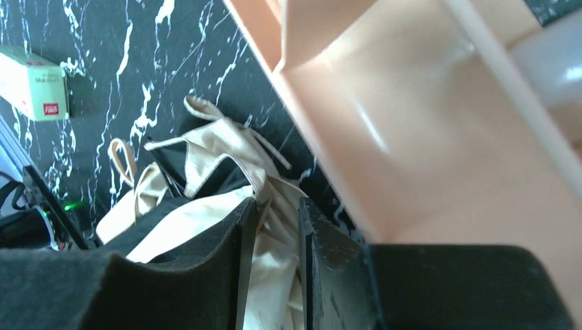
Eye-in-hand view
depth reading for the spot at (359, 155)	4.7 in
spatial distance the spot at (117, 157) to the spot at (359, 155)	10.3 in
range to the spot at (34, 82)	11.5 in
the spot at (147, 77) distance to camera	9.1 in
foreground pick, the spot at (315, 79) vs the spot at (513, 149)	The spot at (513, 149)
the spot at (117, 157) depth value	11.4 in
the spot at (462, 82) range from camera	3.7 in
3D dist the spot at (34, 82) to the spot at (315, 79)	12.5 in
